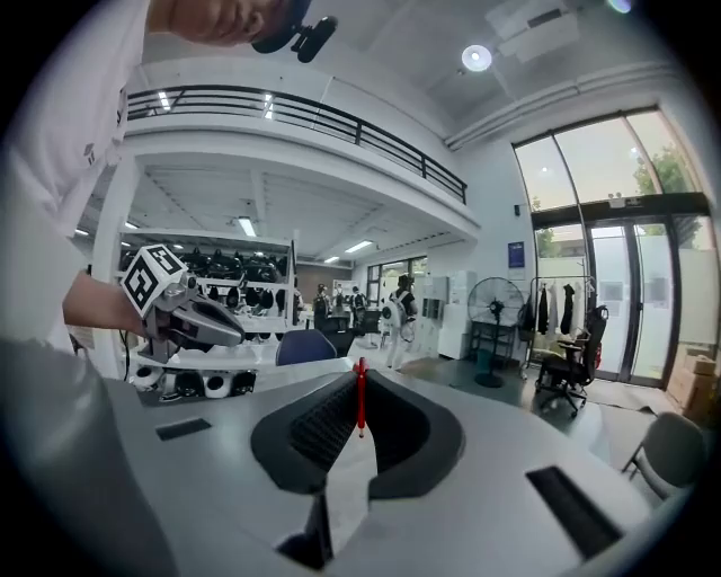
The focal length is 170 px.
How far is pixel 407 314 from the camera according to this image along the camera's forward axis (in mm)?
2438

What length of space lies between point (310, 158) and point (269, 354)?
223.7 cm

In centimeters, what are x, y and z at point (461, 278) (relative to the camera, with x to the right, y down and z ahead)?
(197.7, -16.4, 305.8)

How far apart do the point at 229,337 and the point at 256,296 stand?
2.008m

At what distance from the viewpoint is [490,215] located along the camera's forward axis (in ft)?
9.171

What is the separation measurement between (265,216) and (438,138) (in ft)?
14.226

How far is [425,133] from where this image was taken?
2.856 metres

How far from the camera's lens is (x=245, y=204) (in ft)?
8.645

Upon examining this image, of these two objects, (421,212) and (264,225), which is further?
(264,225)

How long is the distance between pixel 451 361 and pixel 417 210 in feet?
8.770

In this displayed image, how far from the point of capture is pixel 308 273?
520.4 centimetres

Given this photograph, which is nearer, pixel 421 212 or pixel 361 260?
pixel 421 212

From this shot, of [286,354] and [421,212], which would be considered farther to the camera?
[421,212]

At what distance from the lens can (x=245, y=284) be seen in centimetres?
135.0

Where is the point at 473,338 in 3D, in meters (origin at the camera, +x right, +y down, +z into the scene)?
(2.139, 0.973, 2.807)

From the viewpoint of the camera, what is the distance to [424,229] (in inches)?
141.68

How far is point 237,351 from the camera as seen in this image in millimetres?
1699
